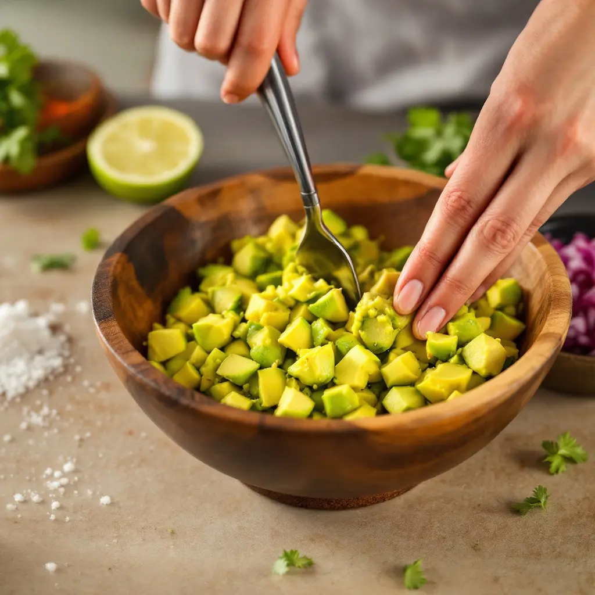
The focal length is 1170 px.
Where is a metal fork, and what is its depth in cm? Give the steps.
Pixel: (315, 229)
Opposite edges: (275, 54), (350, 307)
Size in the image = √((350 - 275)² + (307 - 54)²) = 264 px
True size ≈ 11.8 cm
Distance from the camera = focal length · true size / size in the image = 1170 · 11.8 / 264 = 52.3 cm
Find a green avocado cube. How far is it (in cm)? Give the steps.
Pixel: (402, 399)
Opposite edges: (382, 401), (423, 397)
Size in the image = √((423 - 382)² + (401 - 397)²) = 41 px
True size ≈ 1.6 cm
Distance from the camera = focal length · true size / size in the image = 1170 · 1.6 / 41 = 45.7 cm
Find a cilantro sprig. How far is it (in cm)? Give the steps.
Pixel: (428, 140)
Opposite edges: (366, 162), (472, 125)
Size in the image = √((472 - 366)² + (162 - 125)²) = 112 px
True size ≈ 6.5 cm
Distance from the camera = focal length · true size / size in the image = 1170 · 6.5 / 112 = 67.9 cm
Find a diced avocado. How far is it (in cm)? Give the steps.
Pixel: (444, 381)
Opposite edges: (419, 391), (472, 371)
Size in the image = √((472 - 419)² + (391 - 371)²) = 57 px
True size ≈ 2.2 cm
Distance from the camera = focal length · true size / size in the image = 1170 · 2.2 / 57 = 45.2 cm
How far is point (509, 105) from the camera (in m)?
0.458
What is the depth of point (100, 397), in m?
0.559
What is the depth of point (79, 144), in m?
0.728
